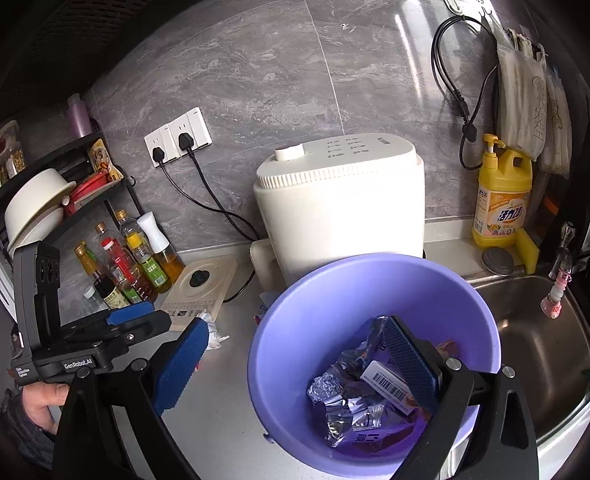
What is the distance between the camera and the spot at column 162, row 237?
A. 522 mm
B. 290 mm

A. 522 mm

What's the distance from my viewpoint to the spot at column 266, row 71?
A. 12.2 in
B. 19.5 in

A. 12.2 in

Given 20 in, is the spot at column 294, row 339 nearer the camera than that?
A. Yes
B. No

A. Yes

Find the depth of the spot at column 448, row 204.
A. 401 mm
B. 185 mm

A. 401 mm

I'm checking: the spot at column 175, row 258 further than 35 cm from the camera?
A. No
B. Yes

B. Yes

